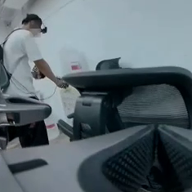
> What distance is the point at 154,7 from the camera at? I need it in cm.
91
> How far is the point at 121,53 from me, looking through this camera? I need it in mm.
1314
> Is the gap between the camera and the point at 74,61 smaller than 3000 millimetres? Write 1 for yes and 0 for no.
1
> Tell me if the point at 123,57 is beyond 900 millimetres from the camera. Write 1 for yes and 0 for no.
1
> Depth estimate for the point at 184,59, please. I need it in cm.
86
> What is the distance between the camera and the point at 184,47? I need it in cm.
82
